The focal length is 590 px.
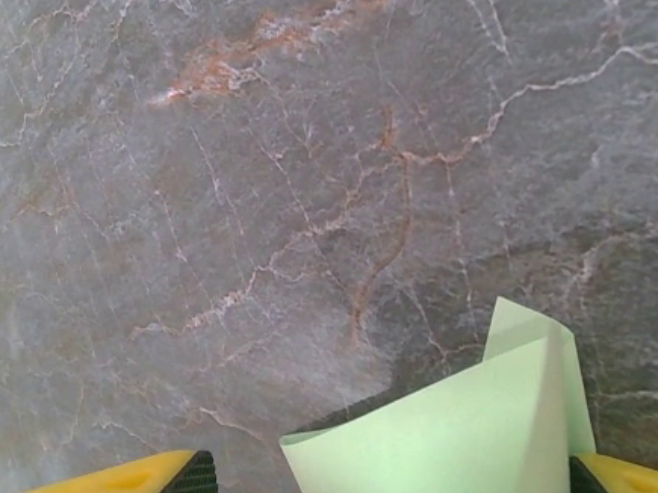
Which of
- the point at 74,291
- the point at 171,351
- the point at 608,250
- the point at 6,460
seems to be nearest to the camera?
the point at 608,250

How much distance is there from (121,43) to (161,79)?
17mm

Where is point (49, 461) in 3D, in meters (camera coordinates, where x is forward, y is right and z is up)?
(0.247, -0.112, -0.087)

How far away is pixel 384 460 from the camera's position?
0.372 ft

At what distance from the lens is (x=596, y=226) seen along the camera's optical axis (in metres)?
0.078

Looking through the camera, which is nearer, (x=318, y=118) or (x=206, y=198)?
(x=318, y=118)

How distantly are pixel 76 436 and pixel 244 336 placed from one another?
0.119 metres

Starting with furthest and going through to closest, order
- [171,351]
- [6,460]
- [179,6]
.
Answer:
[6,460] > [171,351] > [179,6]

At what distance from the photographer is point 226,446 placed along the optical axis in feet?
0.506

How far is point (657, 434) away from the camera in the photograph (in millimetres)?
78

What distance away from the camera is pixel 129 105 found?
0.493ft

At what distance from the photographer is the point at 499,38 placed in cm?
8.2

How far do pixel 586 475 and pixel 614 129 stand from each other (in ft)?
0.155

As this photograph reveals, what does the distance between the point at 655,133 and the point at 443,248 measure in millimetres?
37

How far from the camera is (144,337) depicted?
0.561 feet

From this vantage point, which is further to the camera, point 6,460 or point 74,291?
point 6,460

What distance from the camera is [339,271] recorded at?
114 mm

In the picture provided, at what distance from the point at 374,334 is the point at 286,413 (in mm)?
36

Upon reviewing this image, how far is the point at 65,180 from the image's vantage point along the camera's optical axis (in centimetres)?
18.2

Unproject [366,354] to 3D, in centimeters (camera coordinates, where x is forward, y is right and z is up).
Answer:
(11.3, 0.7, -2.1)

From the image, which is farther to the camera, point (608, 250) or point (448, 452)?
point (448, 452)

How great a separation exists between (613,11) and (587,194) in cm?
2.4

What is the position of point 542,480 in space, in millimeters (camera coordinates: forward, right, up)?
(91, 34, -37)
